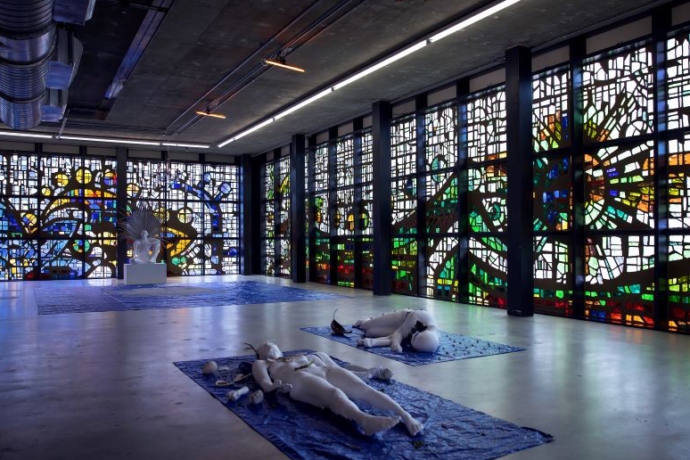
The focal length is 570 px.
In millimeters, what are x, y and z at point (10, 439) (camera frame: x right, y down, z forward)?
(-2098, 1311, 3524)

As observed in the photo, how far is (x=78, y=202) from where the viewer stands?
18.7 meters

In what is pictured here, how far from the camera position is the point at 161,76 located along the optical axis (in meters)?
11.2

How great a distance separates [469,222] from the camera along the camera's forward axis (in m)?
11.4

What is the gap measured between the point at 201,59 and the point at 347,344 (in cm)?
614

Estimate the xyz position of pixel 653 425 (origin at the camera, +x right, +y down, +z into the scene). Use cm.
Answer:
(203, 129, 376)

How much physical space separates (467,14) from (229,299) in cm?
737

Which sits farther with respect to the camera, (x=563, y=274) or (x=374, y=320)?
(x=563, y=274)

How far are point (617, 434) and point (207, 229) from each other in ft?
59.7

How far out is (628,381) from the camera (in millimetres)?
4955

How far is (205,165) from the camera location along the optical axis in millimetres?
20608

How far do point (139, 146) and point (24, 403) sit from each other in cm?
1586

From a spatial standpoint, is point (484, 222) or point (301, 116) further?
point (301, 116)

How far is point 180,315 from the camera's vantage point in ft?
31.2

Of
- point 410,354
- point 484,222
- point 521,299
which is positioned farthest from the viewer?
point 484,222

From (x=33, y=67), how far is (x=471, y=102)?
7.71 meters

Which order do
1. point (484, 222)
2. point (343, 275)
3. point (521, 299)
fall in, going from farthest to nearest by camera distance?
point (343, 275) > point (484, 222) > point (521, 299)

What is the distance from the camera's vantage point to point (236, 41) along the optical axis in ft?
30.7

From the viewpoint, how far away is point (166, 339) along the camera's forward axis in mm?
7163

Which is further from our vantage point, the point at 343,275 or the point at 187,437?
the point at 343,275

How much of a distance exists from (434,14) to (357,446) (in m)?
6.67

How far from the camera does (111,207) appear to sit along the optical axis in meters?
19.0

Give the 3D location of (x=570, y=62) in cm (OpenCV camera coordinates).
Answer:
(364, -269, 929)
